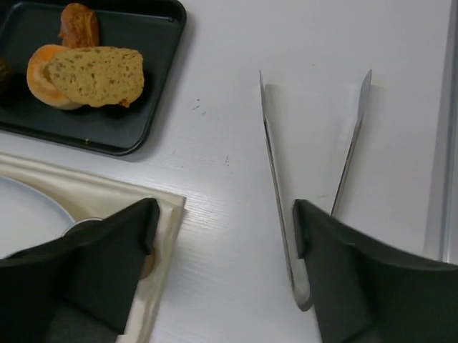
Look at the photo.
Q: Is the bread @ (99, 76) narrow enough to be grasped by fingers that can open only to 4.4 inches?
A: yes
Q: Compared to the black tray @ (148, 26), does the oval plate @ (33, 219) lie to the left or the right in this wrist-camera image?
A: left
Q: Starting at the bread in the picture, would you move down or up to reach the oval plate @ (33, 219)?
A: down
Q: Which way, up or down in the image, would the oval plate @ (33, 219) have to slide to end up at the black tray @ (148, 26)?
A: up
